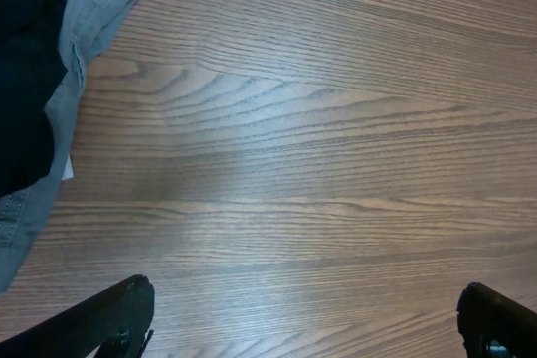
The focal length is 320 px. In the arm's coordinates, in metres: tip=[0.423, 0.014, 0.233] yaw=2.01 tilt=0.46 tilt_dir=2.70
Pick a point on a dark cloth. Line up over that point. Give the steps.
Dark cloth: pixel (27, 70)
Spot straight below the gripper: (220, 175)
Error right in the picture ≈ -0.111 m
Error up in the picture ≈ 0.077 m
Picture right, in the arm's axes = (cos(yaw), sin(yaw)) = (cos(2.01), sin(2.01)) = (-0.425, 0.905)
Picture up, in the arm's axes = (-sin(yaw), cos(yaw)) = (-0.905, -0.425)
Move = error right × picture right + error up × picture up = -0.111 × (-0.425, 0.905) + 0.077 × (-0.905, -0.425) = (-0.023, -0.133) m
Target = tip + move = (0.423, 0.014) + (-0.023, -0.133) = (0.400, -0.119) m
Distance to move = √((-0.023)² + (-0.133)²) = 0.135 m
Lined up before moving (within 0.02 m)? 0.135 ≥ 0.02, so no
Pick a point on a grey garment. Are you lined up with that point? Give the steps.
Grey garment: pixel (93, 16)
Spot straight below the gripper: (220, 175)
Error right in the picture ≈ -0.084 m
Error up in the picture ≈ 0.120 m
Picture right, in the arm's axes = (cos(yaw), sin(yaw)) = (cos(2.01), sin(2.01)) = (-0.425, 0.905)
Picture up, in the arm's axes = (-sin(yaw), cos(yaw)) = (-0.905, -0.425)
Move = error right × picture right + error up × picture up = -0.084 × (-0.425, 0.905) + 0.120 × (-0.905, -0.425) = (-0.073, -0.127) m
Target = tip + move = (0.423, 0.014) + (-0.073, -0.127) = (0.350, -0.113) m
Distance to move = √((-0.073)² + (-0.127)²) = 0.146 m
Lined up (within 0.02 m)? 0.146 ≥ 0.02, so no
